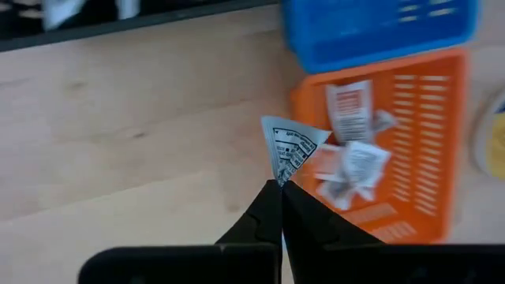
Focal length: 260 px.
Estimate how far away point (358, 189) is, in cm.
22.9
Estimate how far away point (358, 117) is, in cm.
20.4
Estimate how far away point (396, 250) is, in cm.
3.4
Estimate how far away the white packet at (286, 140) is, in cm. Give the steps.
True size ≈ 3.0 cm
Opposite edges: (262, 117), (306, 159)
Size in pixels = √((306 - 262)² + (159 - 117)²) = 61 px
Depth = focal length · true size / size in pixels = 260 · 3.0 / 61 = 12.8 cm
